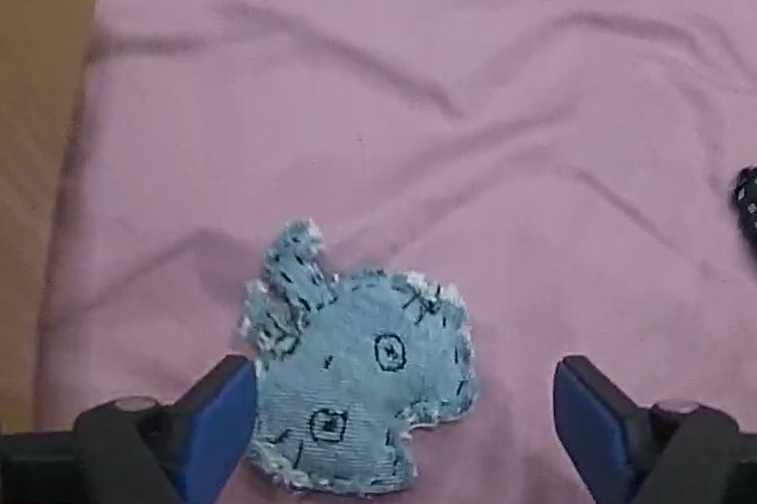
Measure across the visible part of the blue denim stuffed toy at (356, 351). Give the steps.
True size ≈ 6.2 cm
Opposite edges: (293, 488), (393, 273)
Size in pixels = √((393 − 293)² + (488 − 273)²) = 237 px
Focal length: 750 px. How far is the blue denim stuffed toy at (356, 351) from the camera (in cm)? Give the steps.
Depth = focal length × true size ÷ size in pixels = 750 × 6.2 ÷ 237 = 19.6 cm
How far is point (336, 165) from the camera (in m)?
0.222
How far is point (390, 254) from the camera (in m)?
0.212
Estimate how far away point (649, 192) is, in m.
0.233
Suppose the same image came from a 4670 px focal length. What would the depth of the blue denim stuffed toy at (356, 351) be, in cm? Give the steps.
Depth = focal length × true size ÷ size in pixels = 4670 × 6.2 ÷ 237 = 122.2 cm
